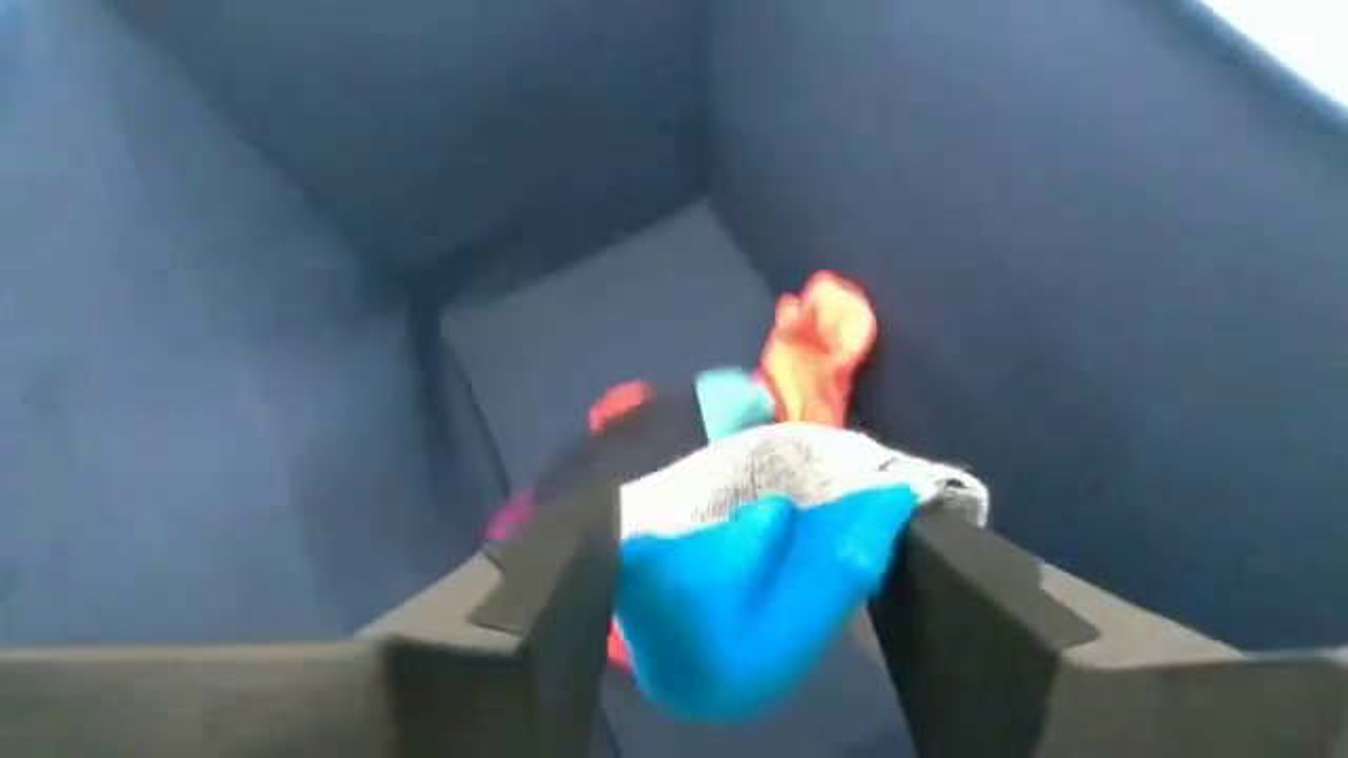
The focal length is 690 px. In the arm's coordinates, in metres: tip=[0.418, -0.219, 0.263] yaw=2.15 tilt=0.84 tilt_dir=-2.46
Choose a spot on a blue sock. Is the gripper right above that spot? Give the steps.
Blue sock: at (740, 580)
Going straight down, the gripper lands at: (742, 501)
Error right in the image ≈ -0.001 m
Error up in the image ≈ -0.016 m
Image right, in the arm's axes = (cos(yaw), sin(yaw)) = (cos(2.15), sin(2.15)) = (-0.547, 0.837)
Image up, in the arm's axes = (-sin(yaw), cos(yaw)) = (-0.837, -0.547)
Move = error right * image right + error up * image up = -0.001 * (-0.547, 0.837) + (-0.016) * (-0.837, -0.547) = (0.014, 0.008) m
Target = tip + move = (0.418, -0.219) + (0.014, 0.008) = (0.432, -0.211) m
Distance to move = sqrt(0.014^2 + 0.008^2) = 0.016 m
Lined up (within 0.02 m)? 0.016 < 0.02, so yes
